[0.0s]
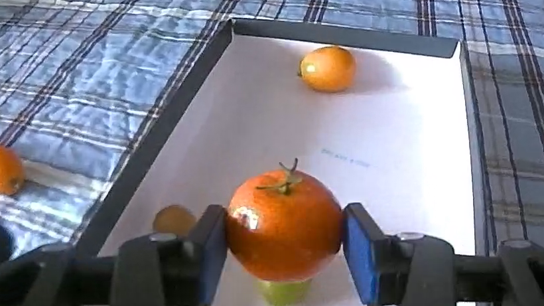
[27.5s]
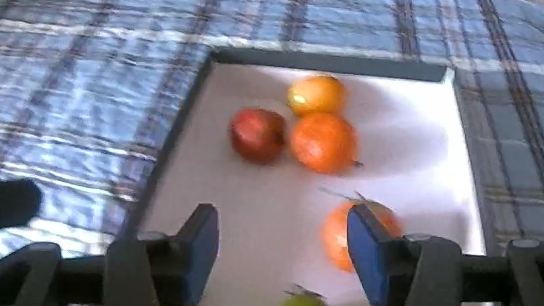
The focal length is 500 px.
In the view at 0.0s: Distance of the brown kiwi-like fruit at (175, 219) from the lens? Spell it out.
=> twenty-three centimetres
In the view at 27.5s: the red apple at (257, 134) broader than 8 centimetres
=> nope
